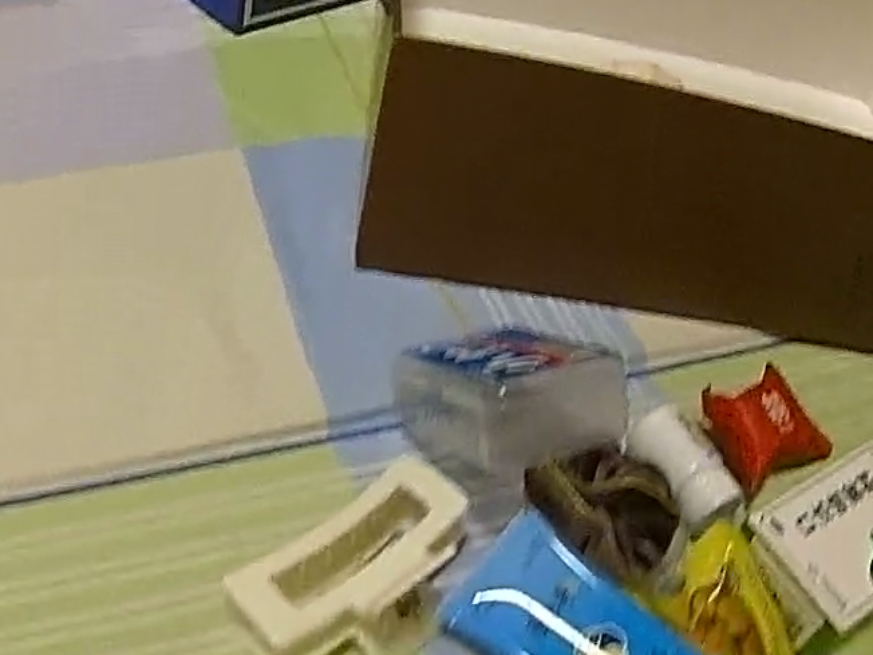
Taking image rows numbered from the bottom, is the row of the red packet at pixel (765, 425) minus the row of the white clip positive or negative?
positive
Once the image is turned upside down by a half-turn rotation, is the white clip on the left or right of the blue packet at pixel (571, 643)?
right
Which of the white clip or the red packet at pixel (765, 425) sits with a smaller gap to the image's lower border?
the white clip
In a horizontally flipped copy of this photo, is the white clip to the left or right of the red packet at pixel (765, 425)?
right
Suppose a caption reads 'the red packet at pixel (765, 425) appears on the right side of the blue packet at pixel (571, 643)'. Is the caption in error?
no
